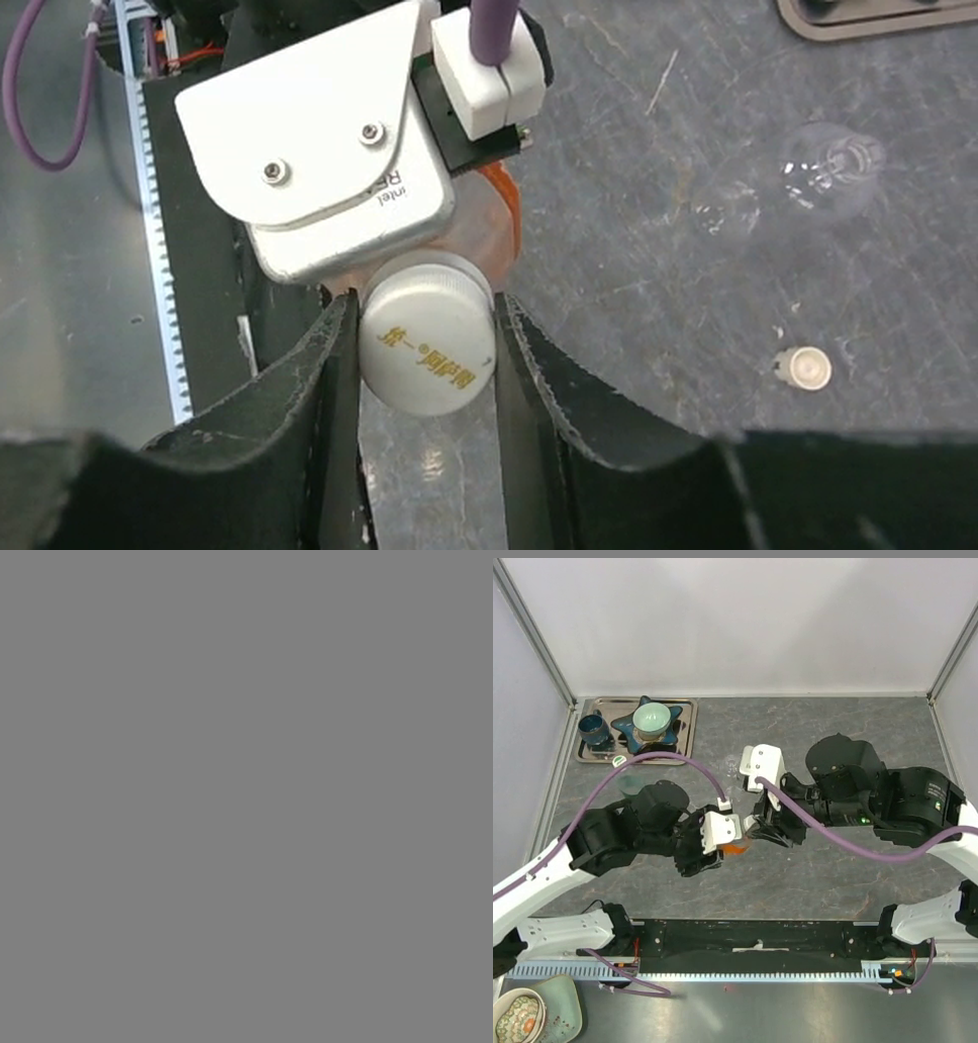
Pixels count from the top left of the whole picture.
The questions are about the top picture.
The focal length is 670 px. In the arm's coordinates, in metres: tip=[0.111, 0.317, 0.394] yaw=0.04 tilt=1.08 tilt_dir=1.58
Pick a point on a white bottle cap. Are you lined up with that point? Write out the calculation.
White bottle cap: pixel (428, 338)
Going straight down, the gripper lands at: (428, 306)
Offset right in the picture ≈ 0.000 m
Offset up in the picture ≈ -0.008 m
Picture right, in the arm's axes = (cos(yaw), sin(yaw)) = (cos(0.04), sin(0.04)) = (0.999, 0.040)
Picture up, in the arm's axes = (-sin(yaw), cos(yaw)) = (-0.040, 0.999)
Move = offset right · picture right + offset up · picture up = 0.000 · (0.999, 0.040) + (-0.008) · (-0.040, 0.999) = (0.000, -0.008) m
New position = tip + move = (0.111, 0.317) + (0.000, -0.008) = (0.111, 0.309) m
Distance to move = √(0.000² + (-0.008)²) = 0.008 m
Lined up (within 0.02 m)? 0.008 < 0.02, so yes
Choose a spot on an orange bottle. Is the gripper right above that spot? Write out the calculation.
Orange bottle: pixel (495, 215)
Going straight down, the gripper lands at: (428, 306)
Offset right in the picture ≈ 0.019 m
Offset up in the picture ≈ 0.025 m
Picture right, in the arm's axes = (cos(yaw), sin(yaw)) = (cos(0.04), sin(0.04)) = (0.999, 0.040)
Picture up, in the arm's axes = (-sin(yaw), cos(yaw)) = (-0.040, 0.999)
Move = offset right · picture right + offset up · picture up = 0.019 · (0.999, 0.040) + 0.025 · (-0.040, 0.999) = (0.018, 0.026) m
New position = tip + move = (0.111, 0.317) + (0.018, 0.026) = (0.129, 0.343) m
Distance to move = √(0.018² + 0.026²) = 0.032 m
Lined up (within 0.02 m)? 0.032 ≥ 0.02, so no
